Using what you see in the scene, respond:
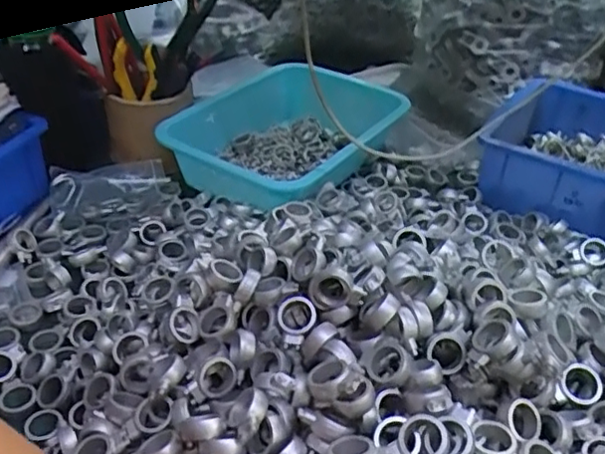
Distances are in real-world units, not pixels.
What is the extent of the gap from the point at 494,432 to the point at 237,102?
528 millimetres

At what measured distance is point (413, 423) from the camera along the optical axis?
0.323 metres

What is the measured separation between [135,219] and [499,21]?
485 millimetres

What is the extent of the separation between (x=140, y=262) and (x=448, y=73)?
18.40 inches

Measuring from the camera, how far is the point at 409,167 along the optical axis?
2.301ft

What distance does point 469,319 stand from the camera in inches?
15.32

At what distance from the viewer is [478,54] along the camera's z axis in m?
0.726

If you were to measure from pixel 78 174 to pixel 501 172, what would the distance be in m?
0.480

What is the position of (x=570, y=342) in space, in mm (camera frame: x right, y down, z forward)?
(178, 77, 397)

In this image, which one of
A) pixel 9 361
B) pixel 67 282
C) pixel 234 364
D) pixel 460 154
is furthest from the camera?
pixel 460 154

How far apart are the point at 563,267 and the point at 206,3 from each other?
0.437 metres

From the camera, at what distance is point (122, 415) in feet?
1.248

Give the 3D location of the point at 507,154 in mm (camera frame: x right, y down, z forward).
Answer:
(210, -74, 611)

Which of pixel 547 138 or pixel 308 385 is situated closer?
pixel 308 385

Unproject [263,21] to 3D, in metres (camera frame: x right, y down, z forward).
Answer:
(-0.059, -0.310, 0.903)

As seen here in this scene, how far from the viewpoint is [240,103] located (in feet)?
2.465

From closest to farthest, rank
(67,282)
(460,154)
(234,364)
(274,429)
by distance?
(274,429)
(234,364)
(67,282)
(460,154)

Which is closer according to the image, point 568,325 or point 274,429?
point 274,429

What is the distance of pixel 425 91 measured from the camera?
32.45 inches

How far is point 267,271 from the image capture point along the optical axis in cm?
43.0

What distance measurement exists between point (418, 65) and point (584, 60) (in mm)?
205

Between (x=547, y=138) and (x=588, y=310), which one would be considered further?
(x=547, y=138)

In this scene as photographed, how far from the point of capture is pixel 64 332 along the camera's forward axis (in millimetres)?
496
